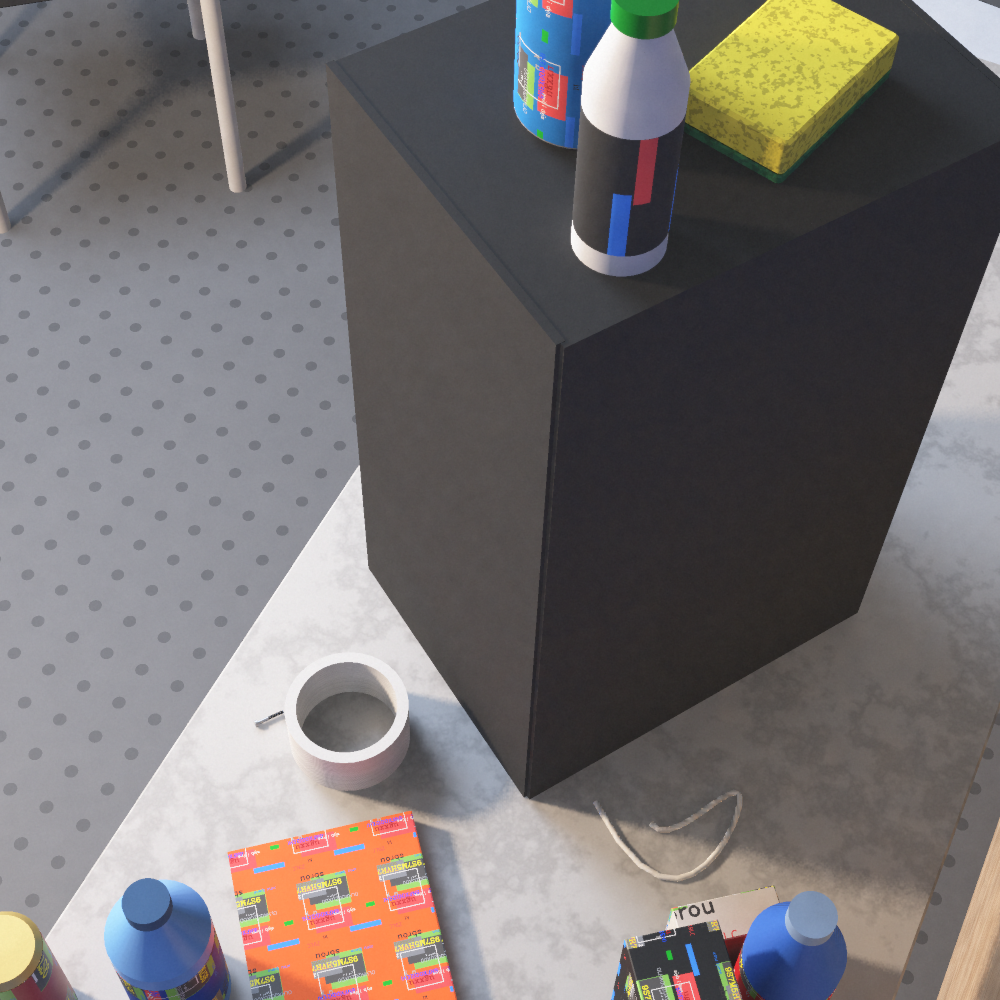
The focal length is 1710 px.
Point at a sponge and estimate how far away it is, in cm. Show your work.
Pixel: (786, 82)
Opposite edges: (737, 28), (835, 128)
Size in the image = √((835 - 737)² + (128 - 28)²) = 140 px
Real size ≈ 7.8 cm
Distance = focal length · real size / size in the image = 1710 · 7.8 / 140 = 95.3 cm
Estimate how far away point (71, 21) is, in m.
3.010
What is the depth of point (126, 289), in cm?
266.1
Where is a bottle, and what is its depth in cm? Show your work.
Pixel: (793, 951)
Opposite edges: (743, 945), (845, 945)
Size in the image = 845 - 743 = 102 px
Real size ≈ 6.3 cm
Distance = focal length · real size / size in the image = 1710 · 6.3 / 102 = 105.6 cm
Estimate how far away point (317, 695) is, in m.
1.322
